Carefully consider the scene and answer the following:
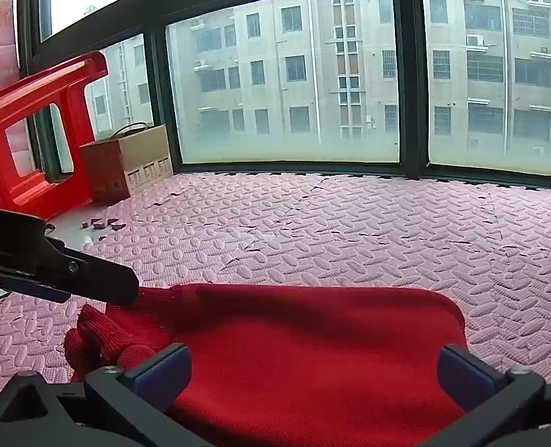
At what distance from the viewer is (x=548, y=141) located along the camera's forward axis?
59.0 centimetres

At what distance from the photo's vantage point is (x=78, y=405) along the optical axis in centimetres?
7.3

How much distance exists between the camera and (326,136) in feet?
2.623

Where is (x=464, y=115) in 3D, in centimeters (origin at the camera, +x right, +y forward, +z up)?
(35.9, 65.3, 21.8)

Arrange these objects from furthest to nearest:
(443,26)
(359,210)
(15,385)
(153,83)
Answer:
(153,83) > (443,26) > (359,210) > (15,385)

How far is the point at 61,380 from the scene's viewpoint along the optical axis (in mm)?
259

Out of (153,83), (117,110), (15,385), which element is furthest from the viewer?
(117,110)

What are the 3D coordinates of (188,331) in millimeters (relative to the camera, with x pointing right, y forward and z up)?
(-56, 232, -68)

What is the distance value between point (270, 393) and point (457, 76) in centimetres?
67.8

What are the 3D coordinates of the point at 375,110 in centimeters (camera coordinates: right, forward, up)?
(19.8, 73.2, 23.3)

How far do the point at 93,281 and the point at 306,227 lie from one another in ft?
1.248

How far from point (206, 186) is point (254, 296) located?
0.566m

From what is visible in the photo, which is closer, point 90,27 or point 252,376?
point 252,376

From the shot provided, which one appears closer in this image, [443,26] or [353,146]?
[443,26]

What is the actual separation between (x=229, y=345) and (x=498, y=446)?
7.35 inches

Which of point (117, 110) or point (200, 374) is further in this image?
point (117, 110)

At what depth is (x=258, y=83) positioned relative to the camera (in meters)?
0.820

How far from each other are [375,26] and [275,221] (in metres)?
0.450

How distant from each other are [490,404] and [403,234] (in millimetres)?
411

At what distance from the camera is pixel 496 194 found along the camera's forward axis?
560mm

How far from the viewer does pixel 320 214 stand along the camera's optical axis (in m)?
0.554

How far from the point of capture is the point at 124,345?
0.177m

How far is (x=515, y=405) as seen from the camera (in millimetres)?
62
